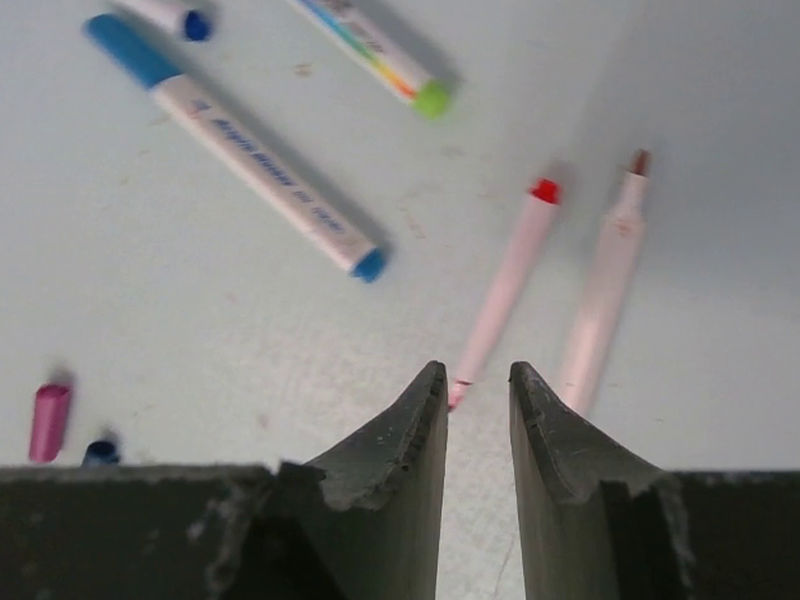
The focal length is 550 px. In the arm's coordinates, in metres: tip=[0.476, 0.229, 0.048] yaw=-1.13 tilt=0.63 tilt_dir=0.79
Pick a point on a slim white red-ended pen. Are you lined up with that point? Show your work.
Slim white red-ended pen: pixel (540, 210)
Spot straight below the gripper: (502, 332)
Error right in the picture ≈ 0.012 m
Error up in the picture ≈ 0.041 m
Picture right, in the arm's axes = (cos(yaw), sin(yaw)) = (cos(-1.13), sin(-1.13)) = (0.427, -0.904)
Picture up, in the arm's axes = (-sin(yaw), cos(yaw)) = (0.904, 0.427)
Move = error right × picture right + error up × picture up = 0.012 × (0.427, -0.904) + 0.041 × (0.904, 0.427) = (0.042, 0.007) m
New position = tip + move = (0.476, 0.229) + (0.042, 0.007) = (0.518, 0.236) m
Distance to move = √(0.042² + 0.007²) = 0.043 m
Lined up (within 0.02 m)? 0.043 ≥ 0.02, so no
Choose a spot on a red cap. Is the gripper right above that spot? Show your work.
Red cap: pixel (51, 396)
Spot straight below the gripper: (502, 332)
Error right in the picture ≈ -0.198 m
Error up in the picture ≈ -0.043 m
Picture right, in the arm's axes = (cos(yaw), sin(yaw)) = (cos(-1.13), sin(-1.13)) = (0.427, -0.904)
Picture up, in the arm's axes = (-sin(yaw), cos(yaw)) = (0.904, 0.427)
Move = error right × picture right + error up × picture up = -0.198 × (0.427, -0.904) + (-0.043) × (0.904, 0.427) = (-0.123, 0.161) m
New position = tip + move = (0.476, 0.229) + (-0.123, 0.161) = (0.353, 0.390) m
Distance to move = √((-0.123)² + 0.161²) = 0.203 m
Lined up (within 0.02 m)? 0.203 ≥ 0.02, so no
